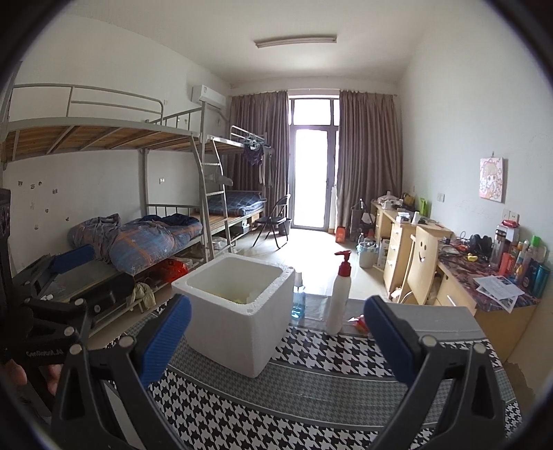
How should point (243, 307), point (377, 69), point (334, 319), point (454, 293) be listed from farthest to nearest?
point (377, 69) → point (454, 293) → point (334, 319) → point (243, 307)

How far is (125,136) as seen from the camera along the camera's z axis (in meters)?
1.371

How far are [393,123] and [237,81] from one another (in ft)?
10.216

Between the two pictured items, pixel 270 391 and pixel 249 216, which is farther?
pixel 249 216

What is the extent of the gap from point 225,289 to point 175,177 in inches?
114.50

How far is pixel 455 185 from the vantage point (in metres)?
1.396

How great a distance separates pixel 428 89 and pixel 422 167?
1085 millimetres

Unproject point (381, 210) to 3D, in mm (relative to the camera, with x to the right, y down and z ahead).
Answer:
(1314, -322, 2408)

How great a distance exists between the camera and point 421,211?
6.953ft

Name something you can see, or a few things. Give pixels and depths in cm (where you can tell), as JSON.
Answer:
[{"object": "bright glass door", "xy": [311, 180]}, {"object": "cluttered desk", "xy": [484, 273]}, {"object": "rumpled blue quilt", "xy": [145, 238], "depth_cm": 125.6}]

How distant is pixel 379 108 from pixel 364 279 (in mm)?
3000

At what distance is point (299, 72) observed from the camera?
3.005m

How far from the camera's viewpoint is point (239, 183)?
403.8 centimetres

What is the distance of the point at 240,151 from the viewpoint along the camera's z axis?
308.3cm

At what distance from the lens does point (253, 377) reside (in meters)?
0.314

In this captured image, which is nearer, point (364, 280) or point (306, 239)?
point (364, 280)

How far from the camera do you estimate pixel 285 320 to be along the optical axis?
1.365 ft

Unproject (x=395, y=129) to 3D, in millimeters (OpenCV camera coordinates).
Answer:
(2104, -1879, 2973)
